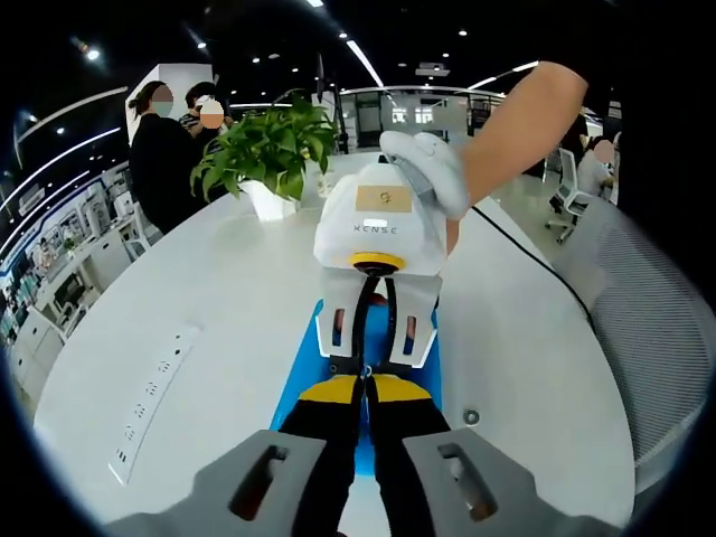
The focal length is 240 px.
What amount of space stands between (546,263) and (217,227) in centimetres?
86.7

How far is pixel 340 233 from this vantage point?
10.4cm

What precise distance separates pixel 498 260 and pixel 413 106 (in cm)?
600.4

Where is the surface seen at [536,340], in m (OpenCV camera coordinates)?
(0.211, 0.087, 0.220)

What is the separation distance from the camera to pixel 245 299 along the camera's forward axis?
343mm

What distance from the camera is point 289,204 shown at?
607mm

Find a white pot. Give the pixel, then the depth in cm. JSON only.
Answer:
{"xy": [273, 203], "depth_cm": 58.4}

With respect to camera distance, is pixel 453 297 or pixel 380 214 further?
pixel 453 297

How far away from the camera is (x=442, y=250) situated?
0.397ft

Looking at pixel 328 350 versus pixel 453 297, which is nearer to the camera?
pixel 328 350

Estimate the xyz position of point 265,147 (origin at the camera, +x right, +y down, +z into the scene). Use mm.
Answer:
(-216, -274, 448)

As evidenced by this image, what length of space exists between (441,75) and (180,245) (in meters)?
6.180

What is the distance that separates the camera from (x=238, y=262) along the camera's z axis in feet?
1.453

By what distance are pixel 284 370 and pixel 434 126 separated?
6.175 m

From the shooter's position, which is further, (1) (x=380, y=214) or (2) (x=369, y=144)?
(2) (x=369, y=144)

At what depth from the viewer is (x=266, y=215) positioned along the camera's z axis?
2.002 feet

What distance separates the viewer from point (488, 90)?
3.931m

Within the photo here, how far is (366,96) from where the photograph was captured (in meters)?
4.790
